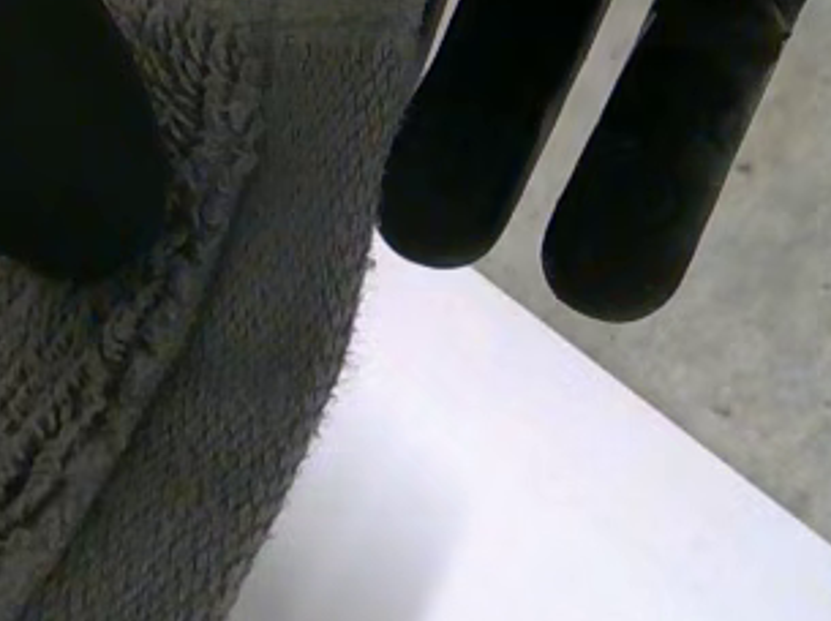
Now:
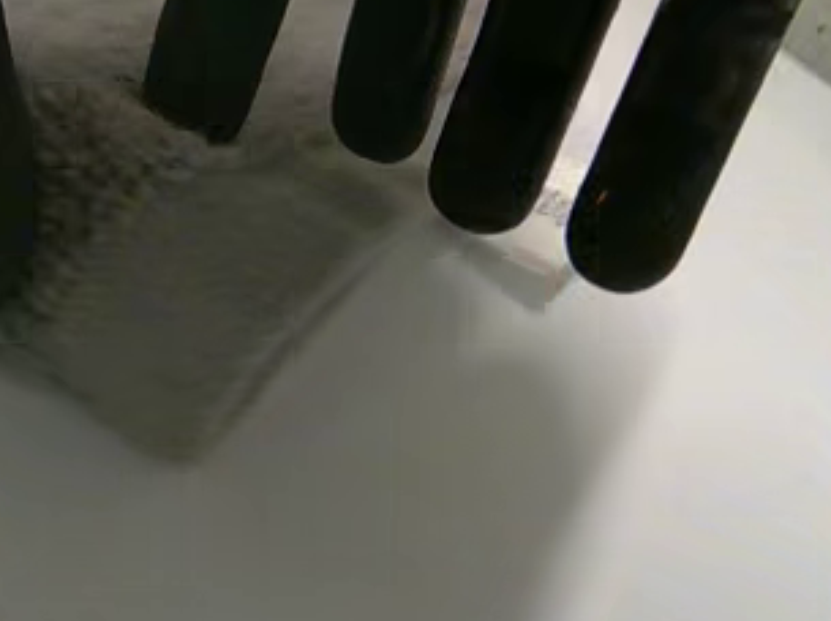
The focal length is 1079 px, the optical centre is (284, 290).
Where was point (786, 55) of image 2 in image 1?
[524, 308]
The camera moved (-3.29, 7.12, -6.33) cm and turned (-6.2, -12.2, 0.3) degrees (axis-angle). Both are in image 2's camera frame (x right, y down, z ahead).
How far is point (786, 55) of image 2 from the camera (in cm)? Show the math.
Match in image 1: (524, 308)
Lens distortion: small
With the camera's turn undone = (524, 308) rotated by (6.2, 12.2, -0.3) degrees = (783, 185)
Disparity in y = 185 - 55 = 130 px
Pixels from centre = 185 - 290 = -105 px
Depth = (focal length * move down - pixels from centre * move ahead) / disparity = (1079 * 7.12 - (-105) * (-6.33)) / 130 = (7682.48 - 664.65) / 130 = 7017.83 / 130 = 54.0 cm
